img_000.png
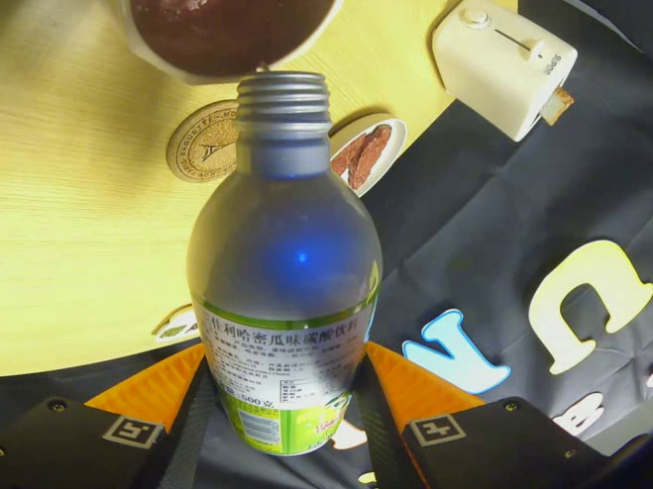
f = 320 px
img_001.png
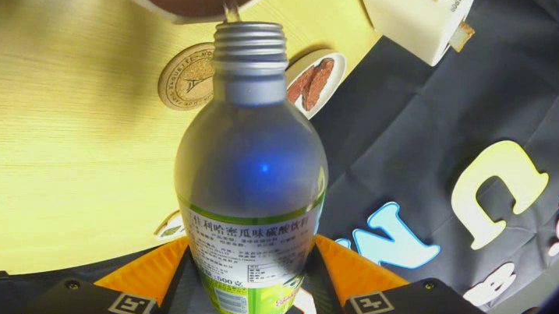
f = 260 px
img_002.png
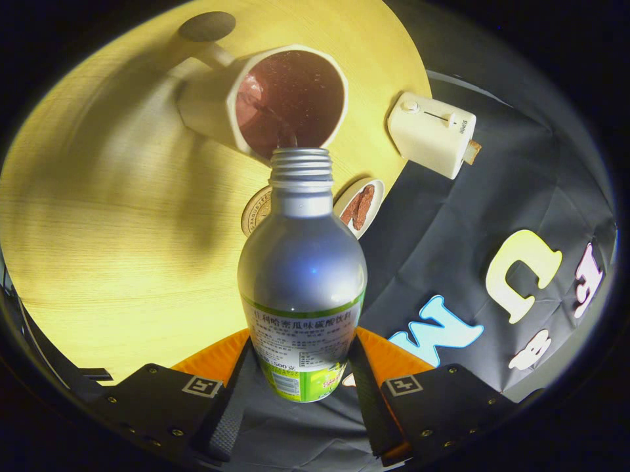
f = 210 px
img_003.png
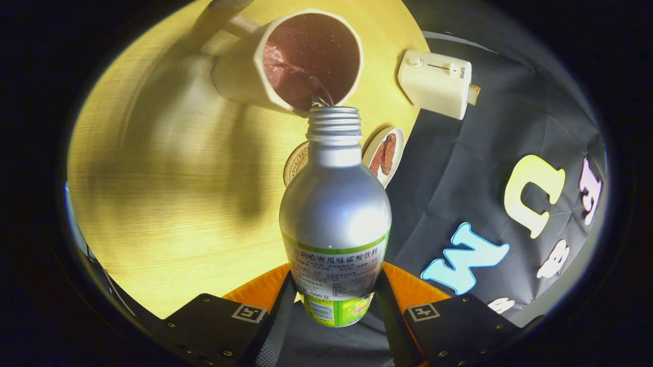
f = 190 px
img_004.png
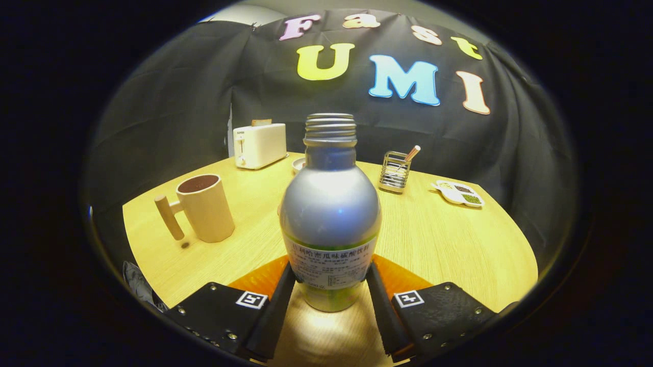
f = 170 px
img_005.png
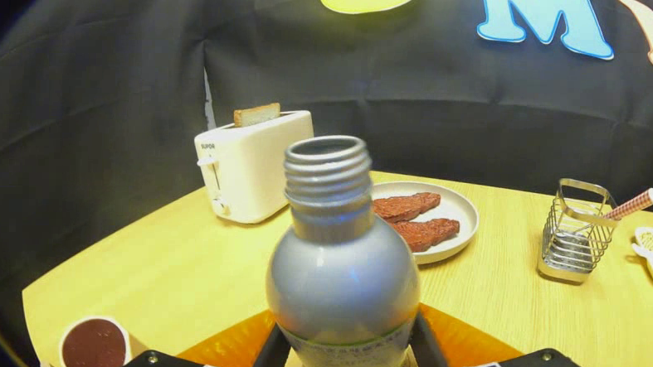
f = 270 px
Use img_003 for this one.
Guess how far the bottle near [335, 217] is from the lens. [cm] Approx. 7.7cm
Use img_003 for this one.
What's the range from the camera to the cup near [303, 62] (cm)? Approx. 13.8cm
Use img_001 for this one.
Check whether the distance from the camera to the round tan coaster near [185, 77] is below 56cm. Yes
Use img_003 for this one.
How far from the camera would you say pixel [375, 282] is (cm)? Approx. 10.7cm
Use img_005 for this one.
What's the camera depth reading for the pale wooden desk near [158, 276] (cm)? Approx. 30.2cm
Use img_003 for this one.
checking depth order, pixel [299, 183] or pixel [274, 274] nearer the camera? Pixel [299, 183]
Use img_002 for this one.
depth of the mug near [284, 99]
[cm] Approx. 14.1cm
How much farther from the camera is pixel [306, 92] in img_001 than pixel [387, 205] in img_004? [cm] 11.9cm
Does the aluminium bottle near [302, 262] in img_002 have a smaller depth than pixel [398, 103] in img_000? Yes
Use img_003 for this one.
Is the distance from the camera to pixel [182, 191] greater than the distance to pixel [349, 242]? Yes
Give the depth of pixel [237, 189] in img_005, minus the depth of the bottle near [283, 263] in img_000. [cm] 33.4cm
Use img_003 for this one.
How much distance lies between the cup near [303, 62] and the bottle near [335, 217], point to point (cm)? Approx. 16.1cm
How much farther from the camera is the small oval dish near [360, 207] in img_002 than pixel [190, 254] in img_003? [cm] 30.6cm
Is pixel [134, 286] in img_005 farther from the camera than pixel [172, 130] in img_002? Yes
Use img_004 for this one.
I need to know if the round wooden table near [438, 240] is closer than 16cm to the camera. No
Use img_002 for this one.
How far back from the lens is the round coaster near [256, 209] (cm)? Approx. 25.4cm
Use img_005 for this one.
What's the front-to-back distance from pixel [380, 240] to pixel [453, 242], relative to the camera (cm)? Approx. 19.6cm
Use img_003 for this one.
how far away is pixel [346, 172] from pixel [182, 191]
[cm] Approx. 17.0cm
